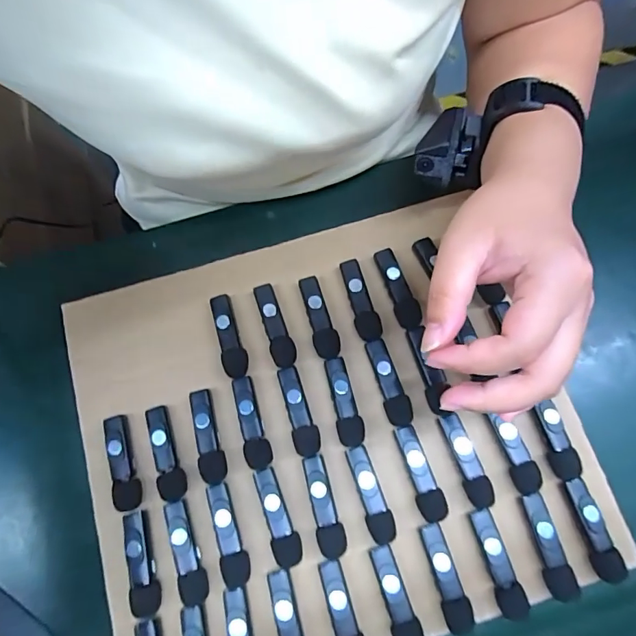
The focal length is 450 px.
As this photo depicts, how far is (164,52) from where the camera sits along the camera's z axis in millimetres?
222

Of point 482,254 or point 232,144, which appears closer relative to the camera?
point 482,254

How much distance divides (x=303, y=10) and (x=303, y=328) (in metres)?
0.205

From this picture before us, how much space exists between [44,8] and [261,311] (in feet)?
0.698

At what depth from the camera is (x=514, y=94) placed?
0.938 ft

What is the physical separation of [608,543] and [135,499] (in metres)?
0.320

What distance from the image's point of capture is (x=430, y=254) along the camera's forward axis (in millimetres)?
355

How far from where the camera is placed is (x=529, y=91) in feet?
0.933

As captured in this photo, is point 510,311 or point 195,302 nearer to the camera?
point 510,311

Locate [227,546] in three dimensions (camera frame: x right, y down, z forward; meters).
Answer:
(-0.060, 0.153, 0.303)

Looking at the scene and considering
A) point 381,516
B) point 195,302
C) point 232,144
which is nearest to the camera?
point 232,144

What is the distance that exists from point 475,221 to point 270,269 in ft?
0.602

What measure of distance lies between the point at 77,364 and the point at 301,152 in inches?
9.01

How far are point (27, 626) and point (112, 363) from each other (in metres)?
0.165

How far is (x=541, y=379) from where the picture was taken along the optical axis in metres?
0.208

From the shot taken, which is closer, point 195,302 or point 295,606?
point 295,606

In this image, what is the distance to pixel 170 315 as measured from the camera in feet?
1.180

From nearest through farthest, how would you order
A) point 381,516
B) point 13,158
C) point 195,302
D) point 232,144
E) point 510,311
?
point 510,311 < point 232,144 < point 381,516 < point 195,302 < point 13,158

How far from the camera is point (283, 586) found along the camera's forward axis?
0.296m

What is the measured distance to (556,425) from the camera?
317mm

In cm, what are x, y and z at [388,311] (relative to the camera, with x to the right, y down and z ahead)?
(5.5, -0.5, 35.5)

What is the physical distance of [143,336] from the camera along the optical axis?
354 millimetres

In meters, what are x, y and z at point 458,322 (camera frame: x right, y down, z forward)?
(0.067, 0.002, 0.218)
